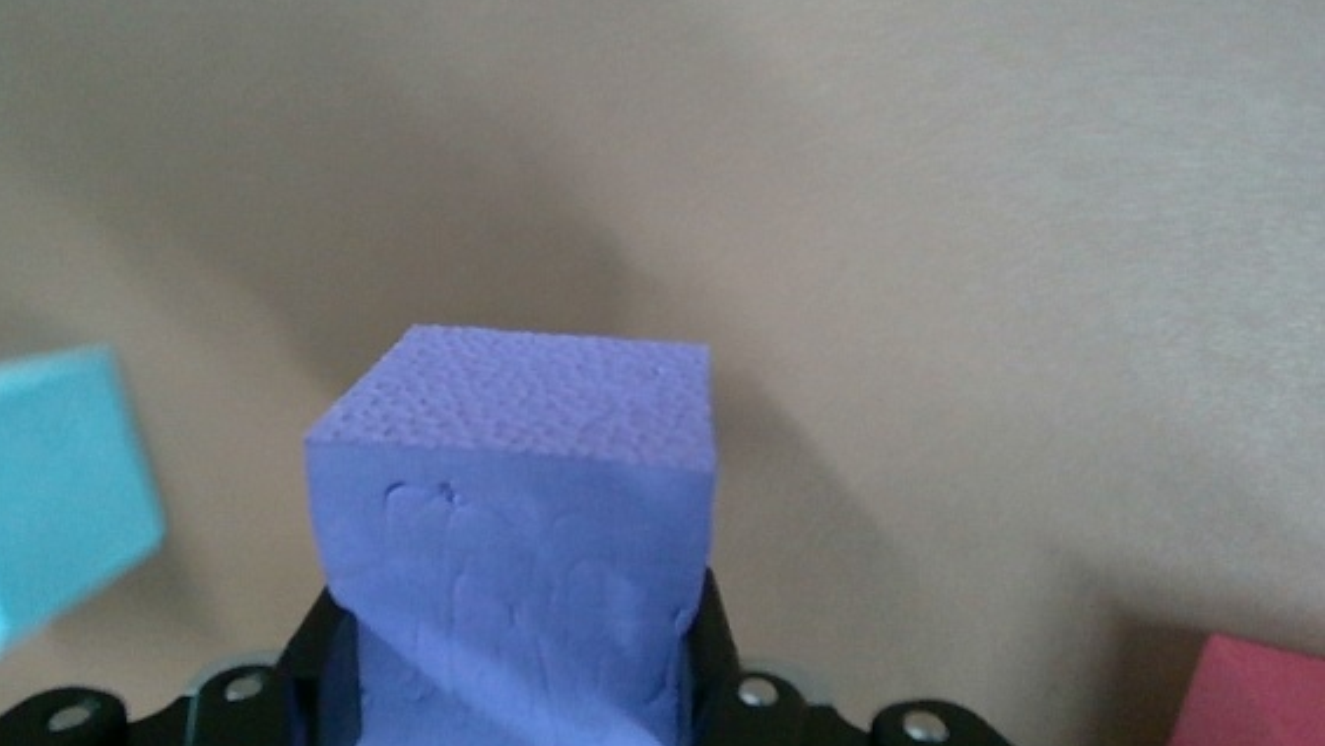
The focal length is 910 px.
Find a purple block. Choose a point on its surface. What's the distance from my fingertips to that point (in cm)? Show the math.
Where the fingertips would meet: at (524, 640), depth ≈ 16.4 cm
Purple block: at (514, 484), depth ≈ 12.6 cm
Ahead = object depth - fingertip depth = 12.6 - 16.4 = -3.8 cm
Right of the fingertips ≈ 0.1 cm
Down from the fingertips ≈ -3.6 cm
Distance = √(ahead² + right² + down²) = √((-3.8)² + 0.1² + (-3.6)²) = 5.2 cm
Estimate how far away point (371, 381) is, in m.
0.150
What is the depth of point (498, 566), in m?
0.129
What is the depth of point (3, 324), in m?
0.276
